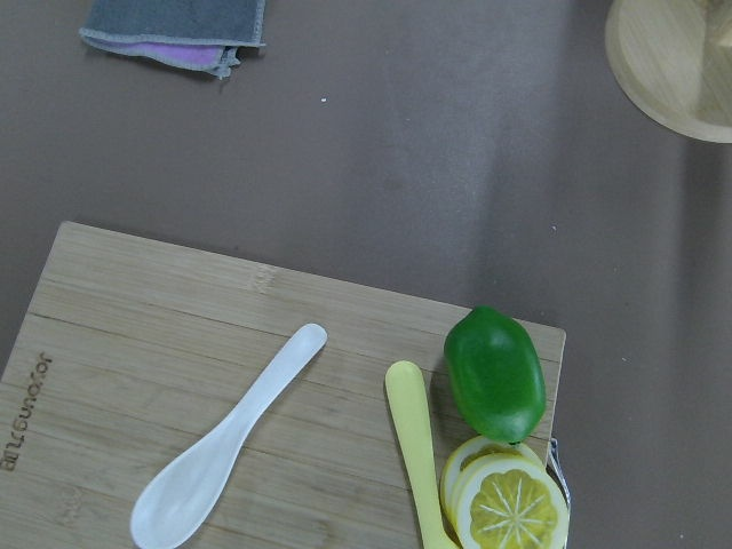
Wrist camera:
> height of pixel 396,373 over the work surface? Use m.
0.021 m
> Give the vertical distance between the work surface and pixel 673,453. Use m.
0.000 m
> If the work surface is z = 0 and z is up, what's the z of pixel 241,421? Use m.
0.024 m
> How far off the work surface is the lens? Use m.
0.335 m
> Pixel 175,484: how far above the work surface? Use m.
0.021 m
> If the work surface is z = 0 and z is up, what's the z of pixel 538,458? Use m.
0.020 m
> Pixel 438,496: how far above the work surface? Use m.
0.019 m
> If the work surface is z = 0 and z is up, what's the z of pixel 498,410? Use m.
0.057 m
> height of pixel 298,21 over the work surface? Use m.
0.000 m
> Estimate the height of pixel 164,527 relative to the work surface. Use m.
0.023 m
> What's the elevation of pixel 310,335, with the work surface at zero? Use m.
0.020 m
